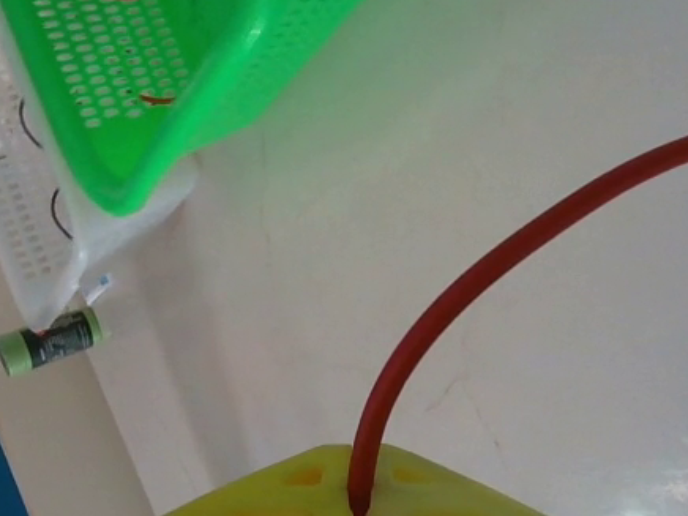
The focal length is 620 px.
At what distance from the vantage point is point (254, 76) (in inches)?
10.50

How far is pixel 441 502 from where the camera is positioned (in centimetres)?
7.3

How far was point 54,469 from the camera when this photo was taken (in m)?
0.835

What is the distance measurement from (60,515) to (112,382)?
0.198 m

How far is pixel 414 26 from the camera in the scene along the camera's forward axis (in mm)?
260

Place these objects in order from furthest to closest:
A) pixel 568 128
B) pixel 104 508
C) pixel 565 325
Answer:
pixel 104 508 → pixel 565 325 → pixel 568 128

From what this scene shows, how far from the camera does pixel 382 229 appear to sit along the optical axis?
1.025 feet

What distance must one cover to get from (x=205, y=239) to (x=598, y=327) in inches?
12.16

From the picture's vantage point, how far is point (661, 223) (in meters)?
0.205

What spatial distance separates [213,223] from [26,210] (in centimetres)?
22.5

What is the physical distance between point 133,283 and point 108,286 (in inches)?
2.89

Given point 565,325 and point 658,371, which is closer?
point 658,371

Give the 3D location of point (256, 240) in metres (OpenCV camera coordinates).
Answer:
(-0.058, -0.012, 0.411)

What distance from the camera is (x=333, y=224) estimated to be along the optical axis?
1.124 feet

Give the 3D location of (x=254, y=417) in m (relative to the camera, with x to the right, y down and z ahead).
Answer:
(-0.071, 0.126, 0.494)

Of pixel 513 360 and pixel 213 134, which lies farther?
pixel 213 134

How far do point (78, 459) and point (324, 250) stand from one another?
2.203 ft

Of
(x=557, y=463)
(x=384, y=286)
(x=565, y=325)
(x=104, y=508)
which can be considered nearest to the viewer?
(x=565, y=325)

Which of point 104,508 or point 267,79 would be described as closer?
point 267,79

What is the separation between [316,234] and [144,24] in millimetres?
169

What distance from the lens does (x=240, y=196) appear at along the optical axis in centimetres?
40.9

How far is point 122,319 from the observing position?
68.3 cm

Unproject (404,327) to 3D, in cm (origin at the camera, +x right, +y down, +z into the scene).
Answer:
(3.1, 3.6, 32.1)
